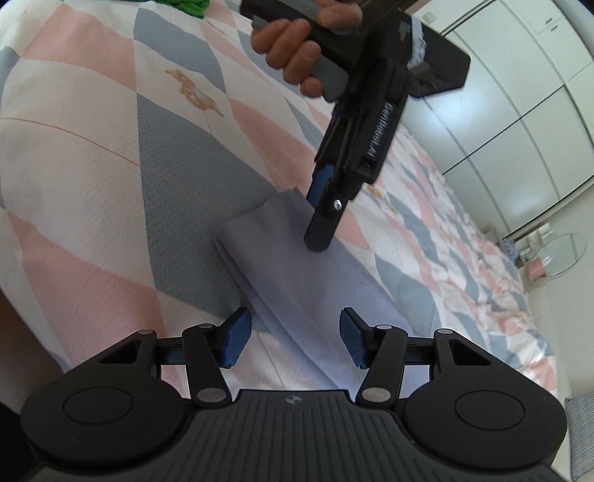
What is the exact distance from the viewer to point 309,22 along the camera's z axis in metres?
0.135

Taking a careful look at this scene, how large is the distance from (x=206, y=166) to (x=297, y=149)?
0.515 feet

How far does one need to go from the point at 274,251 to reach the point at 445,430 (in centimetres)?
14.1

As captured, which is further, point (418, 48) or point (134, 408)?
point (418, 48)

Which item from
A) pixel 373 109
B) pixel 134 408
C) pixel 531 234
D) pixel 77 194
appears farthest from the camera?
pixel 531 234

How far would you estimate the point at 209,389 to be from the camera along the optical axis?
0.192 ft

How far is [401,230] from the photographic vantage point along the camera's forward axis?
422mm

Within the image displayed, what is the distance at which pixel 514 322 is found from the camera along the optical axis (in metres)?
0.675

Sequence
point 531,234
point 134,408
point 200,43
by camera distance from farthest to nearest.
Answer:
point 531,234 → point 200,43 → point 134,408

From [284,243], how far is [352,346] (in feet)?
0.299

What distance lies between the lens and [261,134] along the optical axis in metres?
0.261

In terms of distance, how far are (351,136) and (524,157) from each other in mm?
2411

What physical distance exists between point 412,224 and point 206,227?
1.524 ft

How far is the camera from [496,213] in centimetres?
188.5

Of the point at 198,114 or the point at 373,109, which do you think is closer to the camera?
the point at 373,109

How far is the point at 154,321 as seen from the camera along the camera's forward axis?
115 mm

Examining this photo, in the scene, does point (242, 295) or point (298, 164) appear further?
point (298, 164)

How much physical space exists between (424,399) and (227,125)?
234mm

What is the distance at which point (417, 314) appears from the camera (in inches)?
12.11

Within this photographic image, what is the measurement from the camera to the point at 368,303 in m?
0.210

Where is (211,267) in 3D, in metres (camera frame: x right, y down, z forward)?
(-0.045, 0.008, 0.143)

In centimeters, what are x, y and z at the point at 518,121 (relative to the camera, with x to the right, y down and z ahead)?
(174.5, -102.9, 146.8)

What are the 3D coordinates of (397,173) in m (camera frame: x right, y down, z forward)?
(0.245, -0.190, 0.618)
